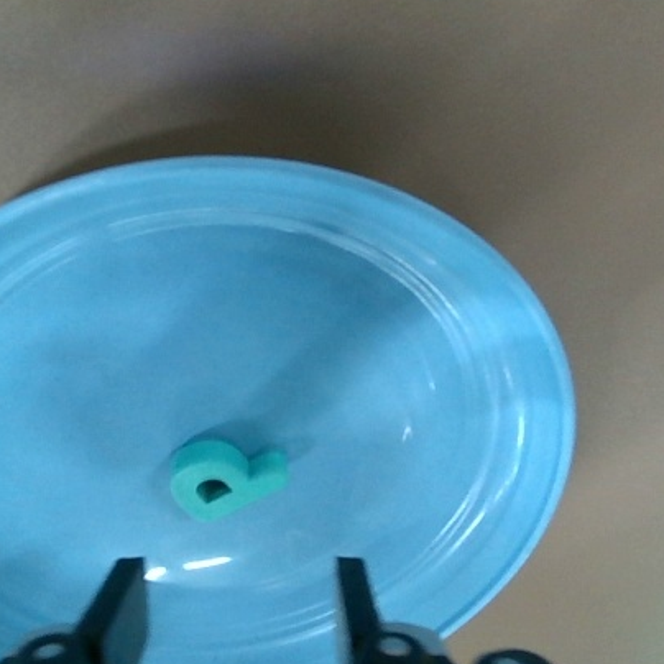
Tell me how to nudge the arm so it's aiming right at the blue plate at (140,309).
Left: 23 mm and up: 73 mm.
